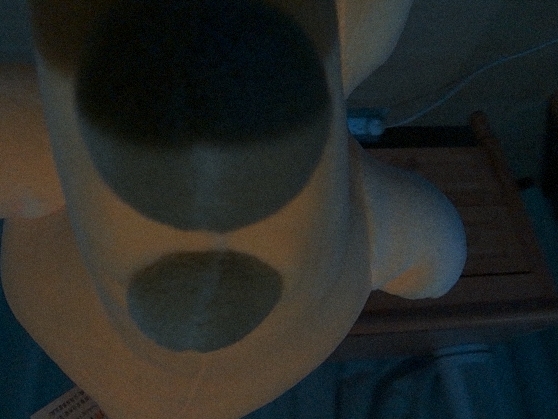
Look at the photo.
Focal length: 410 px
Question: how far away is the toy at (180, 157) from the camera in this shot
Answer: 0.06 m.

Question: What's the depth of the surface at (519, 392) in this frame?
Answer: 1.02 m.

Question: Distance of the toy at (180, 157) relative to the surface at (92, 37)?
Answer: 0.02 m.

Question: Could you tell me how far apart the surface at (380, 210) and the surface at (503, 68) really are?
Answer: 0.95 m.

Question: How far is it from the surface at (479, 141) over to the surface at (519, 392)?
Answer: 0.63 m.

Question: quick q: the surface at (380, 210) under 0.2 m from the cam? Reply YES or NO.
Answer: YES.

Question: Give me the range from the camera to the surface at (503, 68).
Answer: 0.90 m.

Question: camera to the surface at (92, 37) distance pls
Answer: 0.06 m.

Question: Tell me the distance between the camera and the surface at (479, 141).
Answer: 0.99 m.

